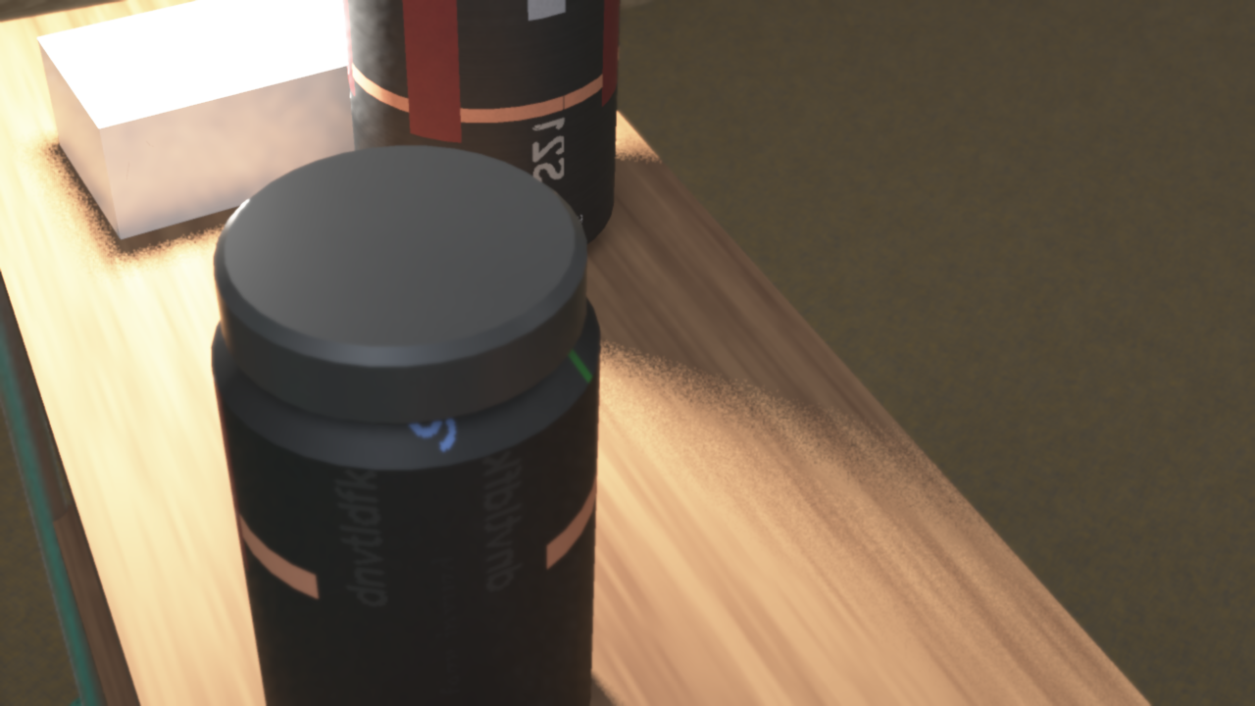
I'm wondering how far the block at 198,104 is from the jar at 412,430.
roughly 8.8 inches
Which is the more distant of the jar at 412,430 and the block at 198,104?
the block
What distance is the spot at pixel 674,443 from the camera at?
roughly 15.7 inches
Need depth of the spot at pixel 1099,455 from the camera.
roughly 85.7 inches
